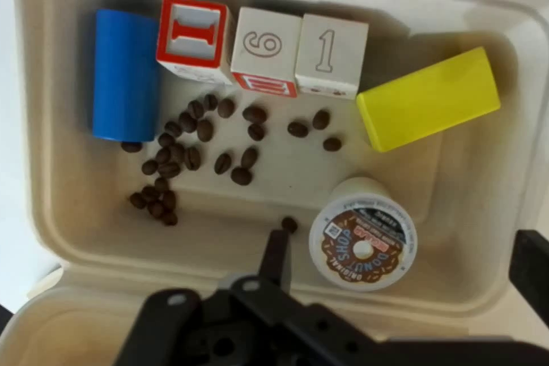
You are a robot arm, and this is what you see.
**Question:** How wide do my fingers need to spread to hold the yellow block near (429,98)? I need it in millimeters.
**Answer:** around 30 millimeters

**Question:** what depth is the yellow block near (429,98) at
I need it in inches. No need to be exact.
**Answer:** around 8 inches

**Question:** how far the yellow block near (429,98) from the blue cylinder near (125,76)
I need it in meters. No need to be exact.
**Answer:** around 0.15 meters

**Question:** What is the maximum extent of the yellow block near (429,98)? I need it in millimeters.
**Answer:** around 63 millimeters

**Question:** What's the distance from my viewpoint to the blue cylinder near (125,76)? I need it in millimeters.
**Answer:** around 202 millimeters

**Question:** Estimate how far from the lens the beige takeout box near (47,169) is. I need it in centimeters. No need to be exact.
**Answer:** around 20 centimeters

